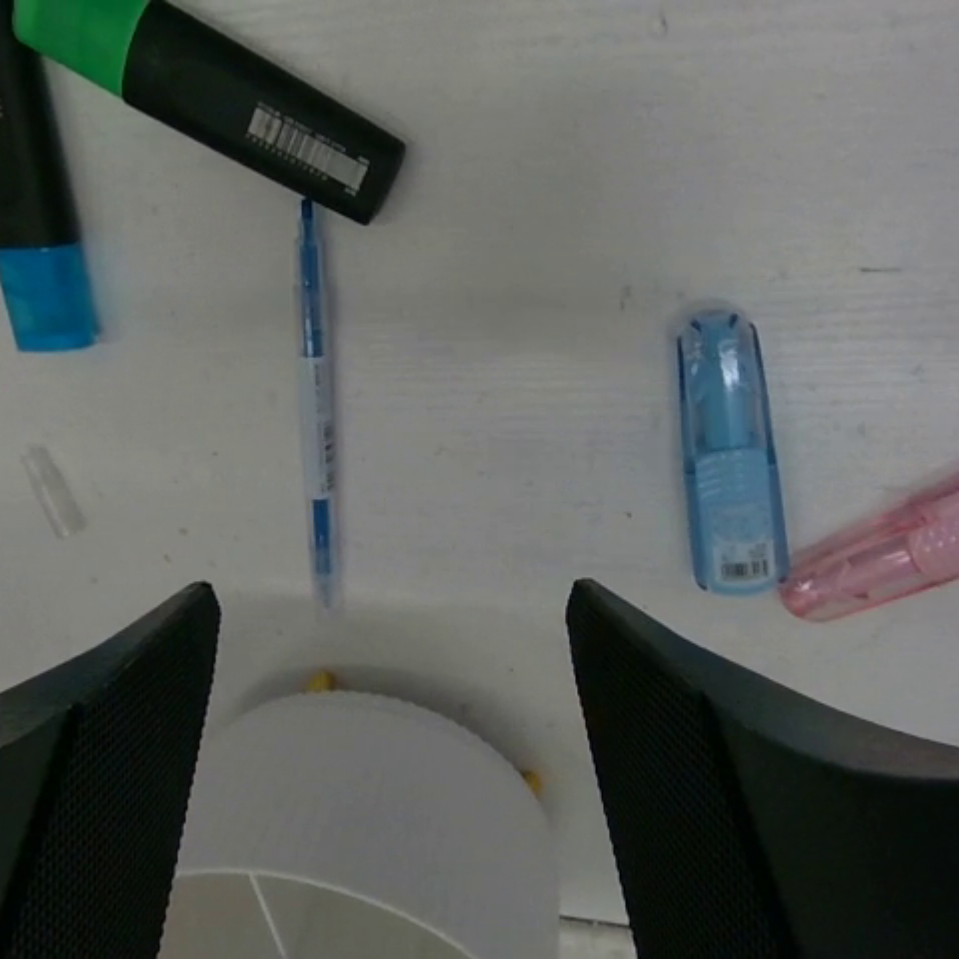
<question>What's the straight-line gap from fingertip to the green-ended black highlighter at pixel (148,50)?</question>
<answer>0.151 m.</answer>
<question>Must the end effector translate rightward to align with the thin blue pen?</question>
<answer>Nope.</answer>
<question>From the tips of the fingers, how far forward along the approach axis is the thin blue pen?</question>
<answer>0.109 m.</answer>
